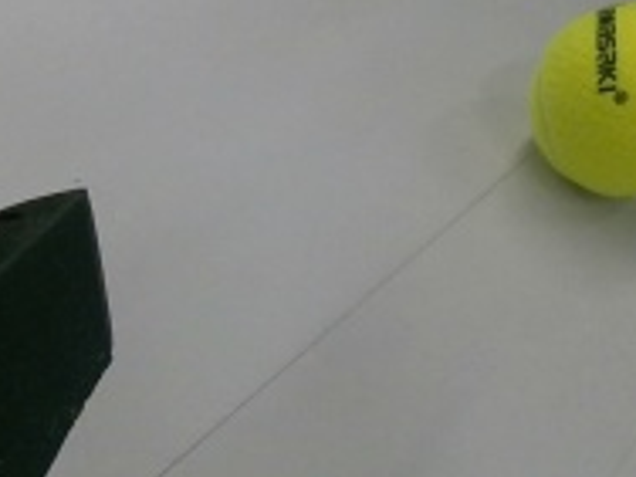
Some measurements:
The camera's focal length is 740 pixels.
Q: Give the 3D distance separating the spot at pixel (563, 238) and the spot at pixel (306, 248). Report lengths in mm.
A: 92 millimeters
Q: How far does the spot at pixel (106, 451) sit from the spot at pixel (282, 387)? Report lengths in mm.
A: 50 millimeters
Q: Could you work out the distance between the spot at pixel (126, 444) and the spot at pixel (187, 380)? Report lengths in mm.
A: 24 millimeters
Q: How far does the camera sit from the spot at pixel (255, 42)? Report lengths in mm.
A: 315 millimeters
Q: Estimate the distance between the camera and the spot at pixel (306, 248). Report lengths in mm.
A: 246 millimeters
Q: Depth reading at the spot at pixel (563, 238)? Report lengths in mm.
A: 258 millimeters
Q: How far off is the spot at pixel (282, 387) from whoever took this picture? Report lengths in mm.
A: 211 millimeters
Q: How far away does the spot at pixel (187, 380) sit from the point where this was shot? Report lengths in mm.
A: 210 millimeters
